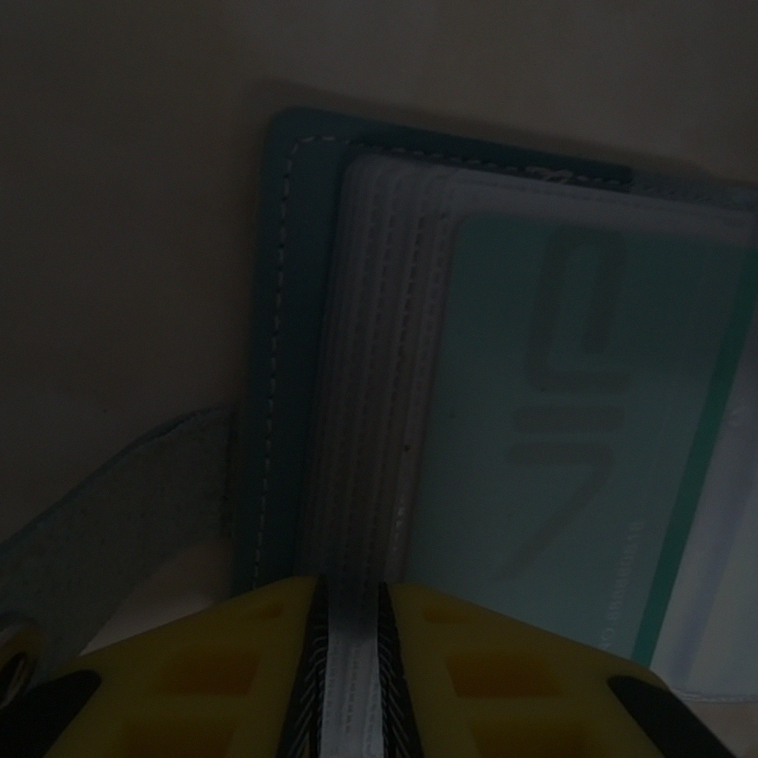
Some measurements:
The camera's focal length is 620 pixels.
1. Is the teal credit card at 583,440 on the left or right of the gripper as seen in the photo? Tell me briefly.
Right, I think.
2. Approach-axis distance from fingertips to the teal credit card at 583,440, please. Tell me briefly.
Close to 0.5 inches.
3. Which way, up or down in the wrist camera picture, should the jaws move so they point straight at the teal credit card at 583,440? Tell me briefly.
Up, toward the teal credit card at 583,440.
